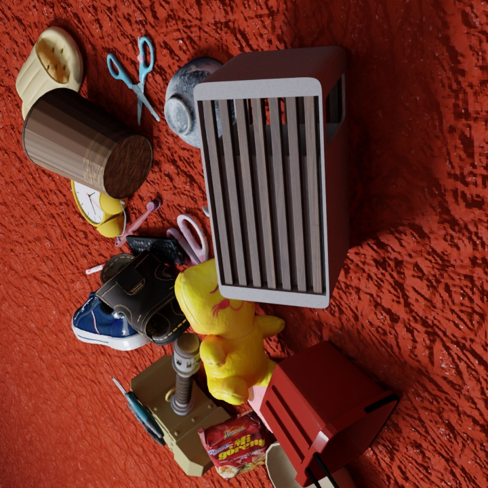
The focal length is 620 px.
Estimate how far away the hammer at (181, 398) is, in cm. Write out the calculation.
Opposite edges: (132, 378), (211, 466)
Actual size parallel to the image plane ~ 18.6 cm
Size in pixels = sqrt((211 - 132)**2 + (466 - 378)**2) = 118 px
Distance from the camera = focal length * actual size / size in pixels = 620 * 18.6 / 118 = 97.7 cm
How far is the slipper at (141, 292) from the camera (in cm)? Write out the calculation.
Opposite edges: (118, 270), (185, 330)
Actual size parallel to the image plane ~ 13.6 cm
Size in pixels = sqrt((185 - 118)**2 + (330 - 270)**2) = 90 px
Distance from the camera = focal length * actual size / size in pixels = 620 * 13.6 / 90 = 93.7 cm
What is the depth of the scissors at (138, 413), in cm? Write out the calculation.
Opposite edges: (113, 376), (165, 443)
Actual size parallel to the image plane ~ 14.3 cm
Size in pixels = sqrt((165 - 113)**2 + (443 - 376)**2) = 85 px
Distance from the camera = focal length * actual size / size in pixels = 620 * 14.3 / 85 = 104.3 cm
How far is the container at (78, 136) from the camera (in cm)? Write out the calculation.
Opposite edges: (27, 114), (148, 175)
Actual size parallel to the image plane ~ 20.4 cm
Size in pixels = sqrt((148 - 27)**2 + (175 - 114)**2) = 136 px
Distance from the camera = focal length * actual size / size in pixels = 620 * 20.4 / 136 = 93.0 cm
